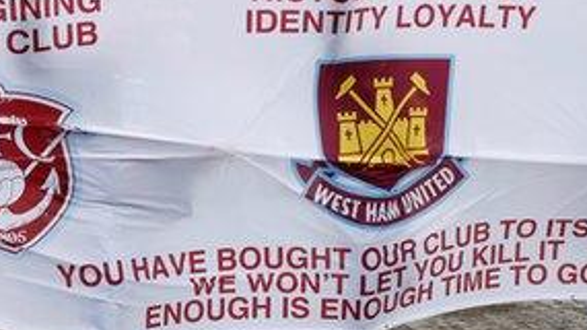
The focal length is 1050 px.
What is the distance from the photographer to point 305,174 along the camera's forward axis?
504cm

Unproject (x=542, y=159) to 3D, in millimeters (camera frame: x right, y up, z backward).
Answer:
(1245, 22, -5414)

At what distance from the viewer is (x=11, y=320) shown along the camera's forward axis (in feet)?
15.5

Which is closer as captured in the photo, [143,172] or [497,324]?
[143,172]

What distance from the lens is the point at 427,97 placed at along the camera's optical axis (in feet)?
17.2

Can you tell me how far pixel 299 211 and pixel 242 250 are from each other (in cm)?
34

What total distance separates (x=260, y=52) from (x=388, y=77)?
0.65 metres

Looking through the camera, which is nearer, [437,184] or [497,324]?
[437,184]

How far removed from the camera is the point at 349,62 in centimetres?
514

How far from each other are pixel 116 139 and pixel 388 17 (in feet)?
4.74

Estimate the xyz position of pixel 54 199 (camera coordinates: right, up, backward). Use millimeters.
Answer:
(-1105, -156, -4777)

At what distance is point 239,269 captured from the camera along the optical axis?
497 centimetres

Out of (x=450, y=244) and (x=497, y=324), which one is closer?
(x=450, y=244)

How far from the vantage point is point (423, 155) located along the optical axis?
523 centimetres

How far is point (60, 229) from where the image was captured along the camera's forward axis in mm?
4795

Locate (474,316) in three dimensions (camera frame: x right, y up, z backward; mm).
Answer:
(1212, -1020, -7142)

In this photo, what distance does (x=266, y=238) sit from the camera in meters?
5.00

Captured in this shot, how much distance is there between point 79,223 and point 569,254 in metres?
2.50

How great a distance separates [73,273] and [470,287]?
1973mm

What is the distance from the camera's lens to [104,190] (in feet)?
15.9

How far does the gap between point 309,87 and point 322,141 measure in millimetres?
264
